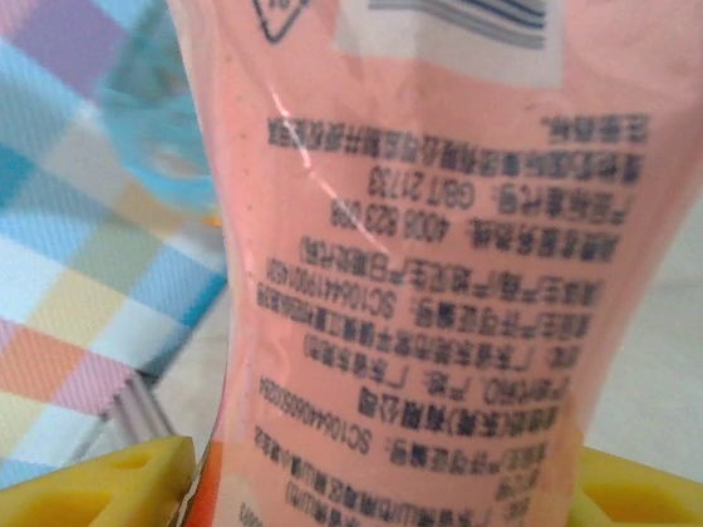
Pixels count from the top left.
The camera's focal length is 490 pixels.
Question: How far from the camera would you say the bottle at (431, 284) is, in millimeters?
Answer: 55mm

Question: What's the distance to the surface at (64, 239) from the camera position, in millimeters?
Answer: 567mm

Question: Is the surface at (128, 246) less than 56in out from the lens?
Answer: yes

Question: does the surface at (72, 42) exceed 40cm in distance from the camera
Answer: yes

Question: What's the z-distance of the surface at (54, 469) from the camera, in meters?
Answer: 0.663m

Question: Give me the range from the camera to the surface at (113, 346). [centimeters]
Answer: 65.2cm

